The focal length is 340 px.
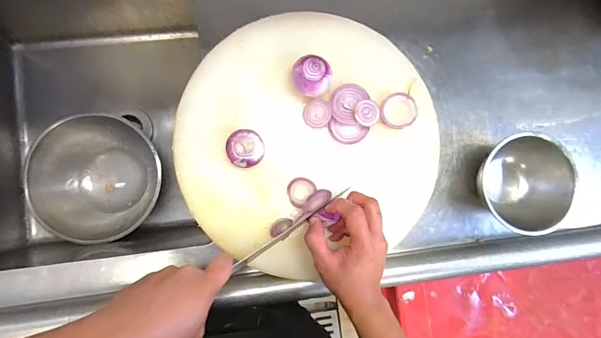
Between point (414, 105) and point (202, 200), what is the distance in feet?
1.035

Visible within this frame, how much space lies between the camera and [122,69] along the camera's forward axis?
90.3 cm

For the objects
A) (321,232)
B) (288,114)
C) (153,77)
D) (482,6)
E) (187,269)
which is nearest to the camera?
(187,269)

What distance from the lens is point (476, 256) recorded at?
0.527 m

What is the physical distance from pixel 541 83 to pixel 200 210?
602 millimetres

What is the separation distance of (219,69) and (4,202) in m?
0.723

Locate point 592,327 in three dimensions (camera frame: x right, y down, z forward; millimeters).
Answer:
(716, 387, 834)

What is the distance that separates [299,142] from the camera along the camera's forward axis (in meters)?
0.478

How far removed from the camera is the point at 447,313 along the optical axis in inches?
31.53

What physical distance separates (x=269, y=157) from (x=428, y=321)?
606 mm

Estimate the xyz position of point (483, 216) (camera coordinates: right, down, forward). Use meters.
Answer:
(0.308, 0.079, 0.572)

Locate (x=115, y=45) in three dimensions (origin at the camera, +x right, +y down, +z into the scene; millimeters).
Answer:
(-462, -308, 851)

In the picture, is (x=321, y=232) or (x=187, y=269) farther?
(x=321, y=232)

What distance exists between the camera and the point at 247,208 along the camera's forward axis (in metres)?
0.460

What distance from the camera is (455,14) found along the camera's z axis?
22.71 inches

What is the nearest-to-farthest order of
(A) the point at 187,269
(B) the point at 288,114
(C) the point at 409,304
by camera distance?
(A) the point at 187,269
(B) the point at 288,114
(C) the point at 409,304

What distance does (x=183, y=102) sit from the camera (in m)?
0.448

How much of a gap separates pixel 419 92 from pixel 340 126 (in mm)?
121

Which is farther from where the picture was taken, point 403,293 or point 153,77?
point 153,77

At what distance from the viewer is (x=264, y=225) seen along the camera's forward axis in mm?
462

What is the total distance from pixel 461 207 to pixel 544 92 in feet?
0.819

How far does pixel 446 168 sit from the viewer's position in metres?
0.563

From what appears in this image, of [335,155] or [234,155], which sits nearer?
[234,155]
